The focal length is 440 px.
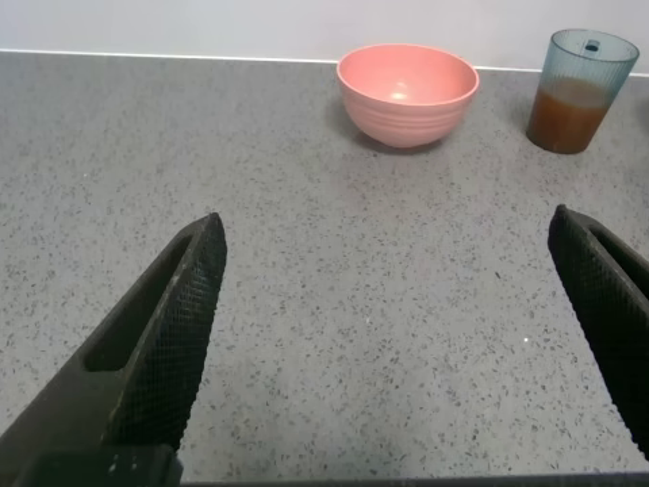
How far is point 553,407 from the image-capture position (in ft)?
0.877

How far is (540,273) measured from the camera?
346mm

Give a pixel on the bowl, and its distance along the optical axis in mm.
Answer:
(407,92), 514 mm

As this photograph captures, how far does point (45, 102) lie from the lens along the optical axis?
54.9 centimetres

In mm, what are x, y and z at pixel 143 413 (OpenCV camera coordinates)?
(-30, 29, 76)

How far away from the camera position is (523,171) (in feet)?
1.458

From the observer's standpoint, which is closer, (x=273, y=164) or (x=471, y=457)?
(x=471, y=457)

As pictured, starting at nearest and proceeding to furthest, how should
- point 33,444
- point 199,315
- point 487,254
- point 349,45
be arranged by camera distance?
1. point 33,444
2. point 199,315
3. point 487,254
4. point 349,45

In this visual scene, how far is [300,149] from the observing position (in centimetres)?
47.5

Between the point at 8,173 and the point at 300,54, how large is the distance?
39.1cm

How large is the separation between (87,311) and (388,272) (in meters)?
0.226

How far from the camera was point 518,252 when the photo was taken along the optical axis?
0.364m

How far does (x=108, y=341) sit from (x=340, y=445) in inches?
8.17

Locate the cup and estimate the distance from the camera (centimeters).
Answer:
[584,89], 41.1 centimeters

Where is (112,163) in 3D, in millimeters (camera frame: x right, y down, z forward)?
(-214, -82, 459)

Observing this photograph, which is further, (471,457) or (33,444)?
(471,457)

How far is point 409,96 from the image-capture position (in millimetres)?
513

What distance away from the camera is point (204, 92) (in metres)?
0.567

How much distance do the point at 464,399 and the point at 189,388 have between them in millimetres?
227
